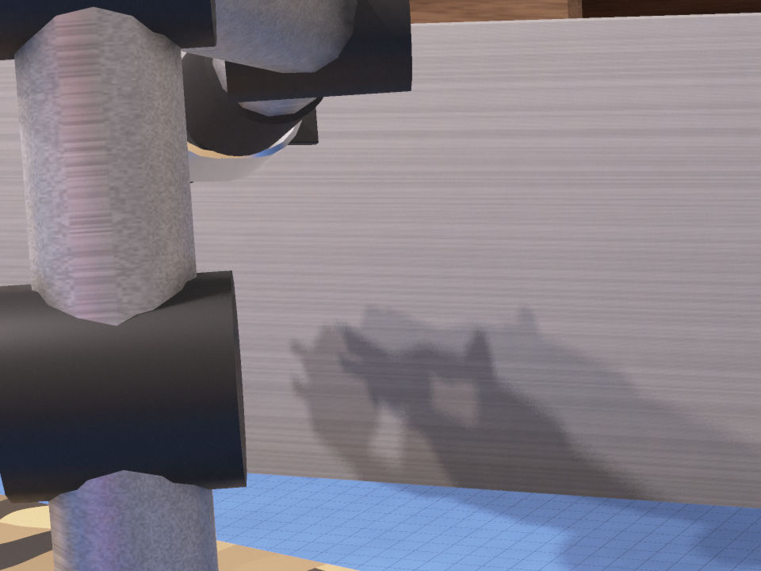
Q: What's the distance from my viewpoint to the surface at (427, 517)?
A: 118.2 cm
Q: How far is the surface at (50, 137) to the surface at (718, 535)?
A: 50.5 cm
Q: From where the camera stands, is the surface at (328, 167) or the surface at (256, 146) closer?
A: the surface at (256, 146)
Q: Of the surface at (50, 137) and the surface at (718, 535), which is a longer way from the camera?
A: the surface at (718, 535)
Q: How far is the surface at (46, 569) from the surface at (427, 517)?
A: 19.5 cm
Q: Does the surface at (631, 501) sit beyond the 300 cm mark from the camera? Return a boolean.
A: false
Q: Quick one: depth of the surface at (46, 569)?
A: 112.4 cm
